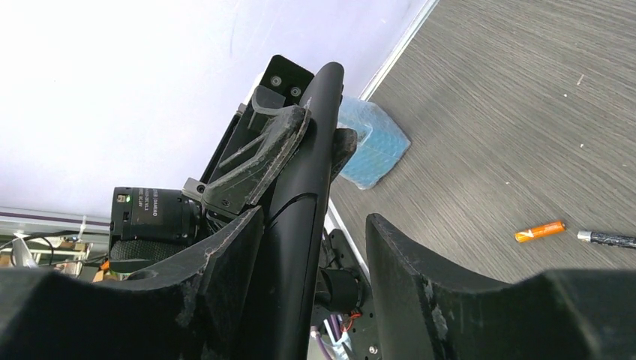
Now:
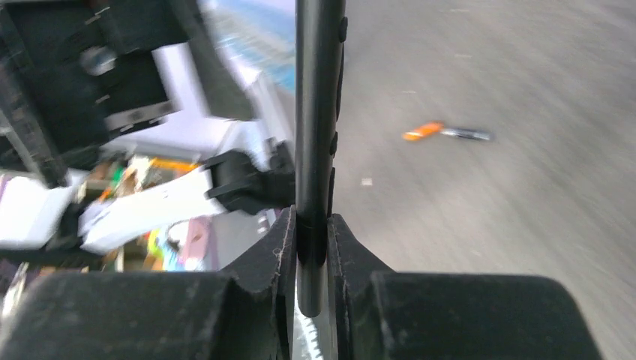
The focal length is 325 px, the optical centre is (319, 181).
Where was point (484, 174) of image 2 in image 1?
out of view
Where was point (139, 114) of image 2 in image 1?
hidden
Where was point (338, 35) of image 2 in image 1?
moved
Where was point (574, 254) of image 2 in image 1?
out of view
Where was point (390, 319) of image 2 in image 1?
on the gripper
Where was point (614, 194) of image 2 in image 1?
out of view
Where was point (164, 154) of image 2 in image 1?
hidden
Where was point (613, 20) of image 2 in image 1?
out of view
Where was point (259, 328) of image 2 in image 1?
on the gripper
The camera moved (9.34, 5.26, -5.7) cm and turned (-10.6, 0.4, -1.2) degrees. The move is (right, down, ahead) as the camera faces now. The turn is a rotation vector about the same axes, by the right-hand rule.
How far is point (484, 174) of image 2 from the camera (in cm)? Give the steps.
Same point in image 1: out of view, so can't triangulate
Estimated depth ≈ 32.0 cm
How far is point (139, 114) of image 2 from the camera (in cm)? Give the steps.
Same point in image 1: hidden, so can't triangulate
Estimated depth ≈ 21.4 cm
